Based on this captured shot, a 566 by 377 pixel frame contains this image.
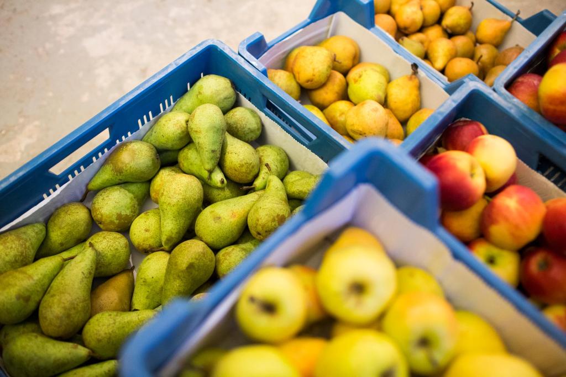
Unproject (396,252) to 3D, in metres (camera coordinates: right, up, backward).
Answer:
(0.19, -0.11, -0.69)

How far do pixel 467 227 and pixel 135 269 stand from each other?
2.91ft

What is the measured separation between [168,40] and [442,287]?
1997 mm

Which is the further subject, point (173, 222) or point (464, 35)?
point (464, 35)

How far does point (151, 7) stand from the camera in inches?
91.0

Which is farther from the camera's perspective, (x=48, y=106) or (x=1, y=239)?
(x=48, y=106)

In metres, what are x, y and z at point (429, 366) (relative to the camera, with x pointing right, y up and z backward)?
(0.20, -0.24, -0.56)

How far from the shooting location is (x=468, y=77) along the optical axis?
108 centimetres

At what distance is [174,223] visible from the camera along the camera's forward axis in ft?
3.62

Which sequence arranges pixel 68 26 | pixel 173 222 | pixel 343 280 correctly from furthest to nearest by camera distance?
pixel 68 26 > pixel 173 222 > pixel 343 280

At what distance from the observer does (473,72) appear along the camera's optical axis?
64.3 inches

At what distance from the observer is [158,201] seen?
1.19m

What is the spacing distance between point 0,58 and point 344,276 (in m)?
2.14

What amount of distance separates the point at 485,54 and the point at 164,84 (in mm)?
1288

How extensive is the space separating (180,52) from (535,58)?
5.41ft

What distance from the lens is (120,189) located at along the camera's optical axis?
1.18 metres

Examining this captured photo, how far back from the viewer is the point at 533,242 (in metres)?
0.81

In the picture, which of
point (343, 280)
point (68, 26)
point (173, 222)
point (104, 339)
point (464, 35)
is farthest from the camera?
point (68, 26)

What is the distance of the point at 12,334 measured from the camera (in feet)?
3.07

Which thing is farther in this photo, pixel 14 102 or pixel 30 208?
pixel 14 102

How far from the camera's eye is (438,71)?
1.65m

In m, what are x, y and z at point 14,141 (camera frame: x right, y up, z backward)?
(-1.15, 0.20, -1.78)

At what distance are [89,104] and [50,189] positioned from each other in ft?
2.98
